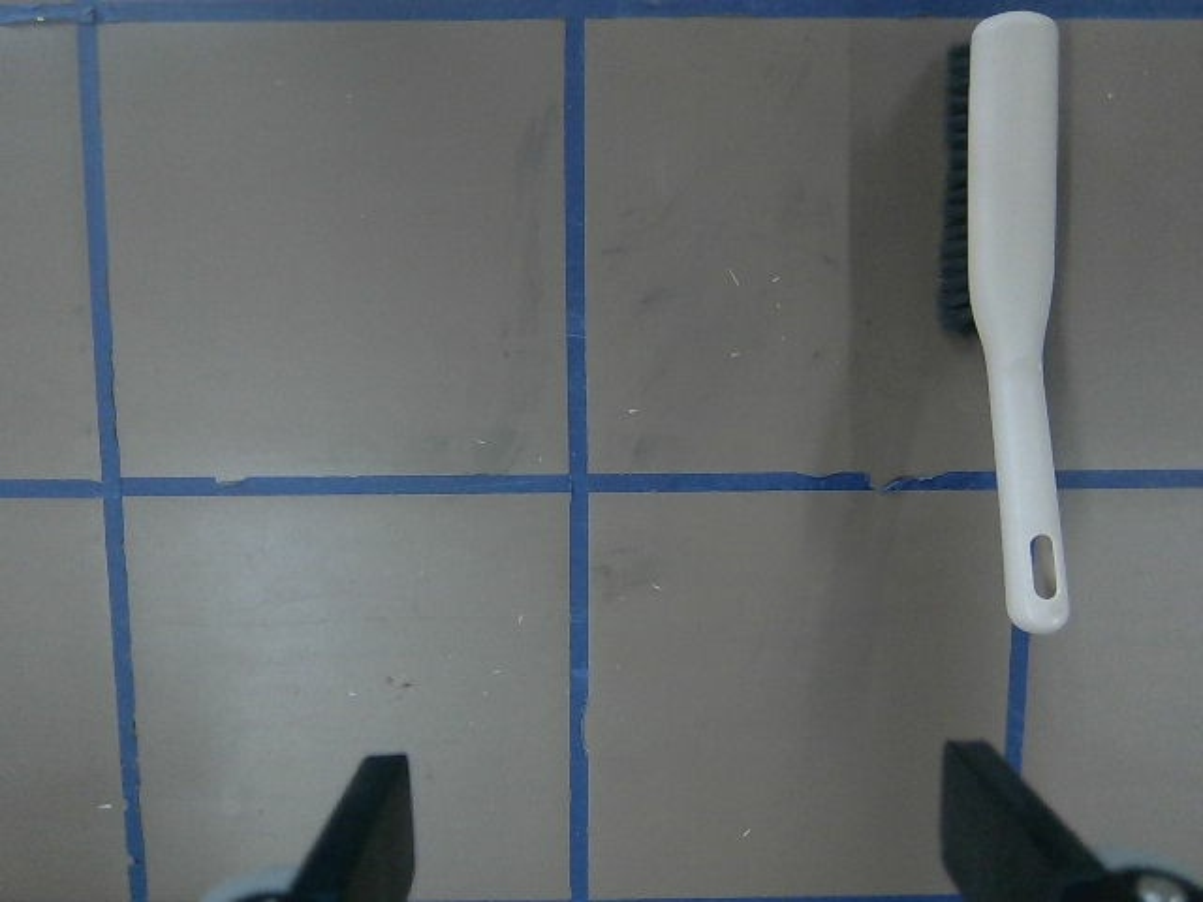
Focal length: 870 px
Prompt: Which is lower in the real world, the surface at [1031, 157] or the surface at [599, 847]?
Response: The surface at [599, 847] is lower.

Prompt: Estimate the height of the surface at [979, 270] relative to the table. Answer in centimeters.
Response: It's 4.6 cm up.

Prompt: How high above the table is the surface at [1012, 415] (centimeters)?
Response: Its height is 6.0 cm.

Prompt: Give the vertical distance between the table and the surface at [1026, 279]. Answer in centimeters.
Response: Its height is 5.2 cm.

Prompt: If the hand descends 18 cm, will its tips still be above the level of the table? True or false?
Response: true

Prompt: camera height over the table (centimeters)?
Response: The camera is at 45.2 cm.

